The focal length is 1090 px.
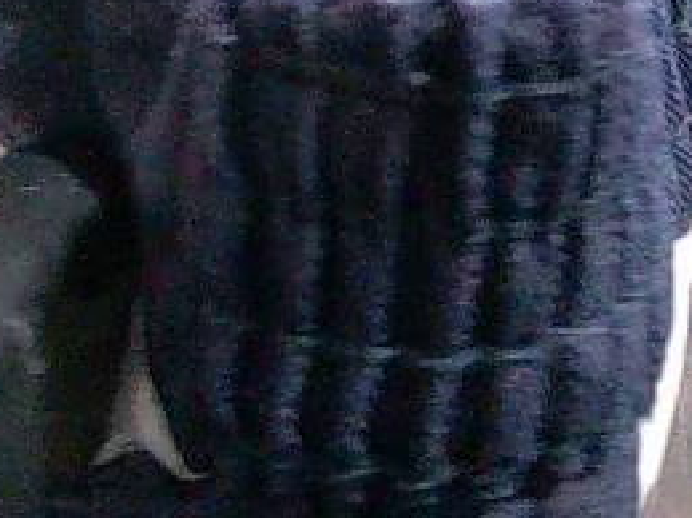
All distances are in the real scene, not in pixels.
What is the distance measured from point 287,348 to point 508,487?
1.8cm

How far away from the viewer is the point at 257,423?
7.5cm

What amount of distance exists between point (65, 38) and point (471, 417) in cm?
4.2

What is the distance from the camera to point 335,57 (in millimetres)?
63

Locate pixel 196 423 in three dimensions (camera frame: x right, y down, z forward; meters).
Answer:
(-0.010, 0.011, 0.078)

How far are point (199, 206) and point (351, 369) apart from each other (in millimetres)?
15

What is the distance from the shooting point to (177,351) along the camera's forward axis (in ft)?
0.26

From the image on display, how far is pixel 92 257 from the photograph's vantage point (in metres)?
0.08

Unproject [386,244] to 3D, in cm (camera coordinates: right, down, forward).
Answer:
(0.3, -0.1, 6.7)

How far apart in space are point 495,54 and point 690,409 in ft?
0.16

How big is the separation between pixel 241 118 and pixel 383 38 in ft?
0.04

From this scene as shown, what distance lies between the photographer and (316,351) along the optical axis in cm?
7.2

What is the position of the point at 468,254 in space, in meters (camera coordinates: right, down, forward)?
(0.008, 0.000, 0.067)

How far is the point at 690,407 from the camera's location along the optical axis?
0.321 ft

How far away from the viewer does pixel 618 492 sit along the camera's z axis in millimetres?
78

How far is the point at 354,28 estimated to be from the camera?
6.2 cm

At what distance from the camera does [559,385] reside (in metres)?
0.07

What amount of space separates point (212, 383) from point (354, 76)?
2.5 cm
